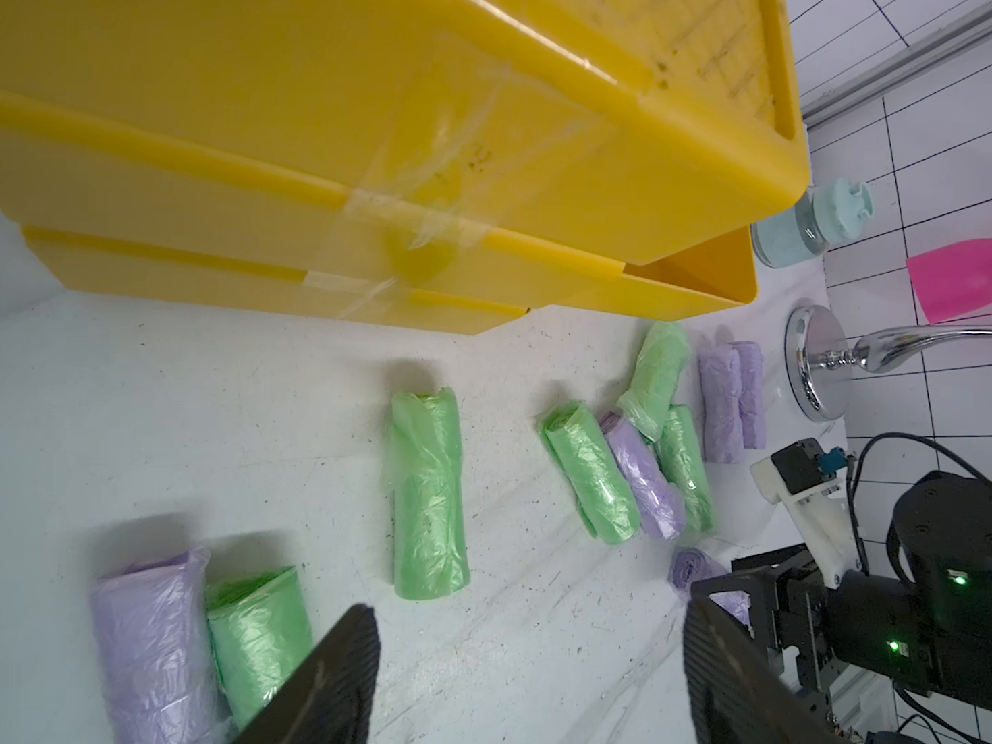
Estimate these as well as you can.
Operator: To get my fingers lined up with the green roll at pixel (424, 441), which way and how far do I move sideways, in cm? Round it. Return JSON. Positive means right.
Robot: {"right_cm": -5}
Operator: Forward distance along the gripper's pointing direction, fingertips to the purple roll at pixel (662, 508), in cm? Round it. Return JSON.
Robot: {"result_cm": 21}
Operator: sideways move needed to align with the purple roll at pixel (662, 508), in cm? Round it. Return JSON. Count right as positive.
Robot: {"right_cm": 12}
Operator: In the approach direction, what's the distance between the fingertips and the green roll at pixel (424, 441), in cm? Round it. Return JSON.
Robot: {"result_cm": 14}
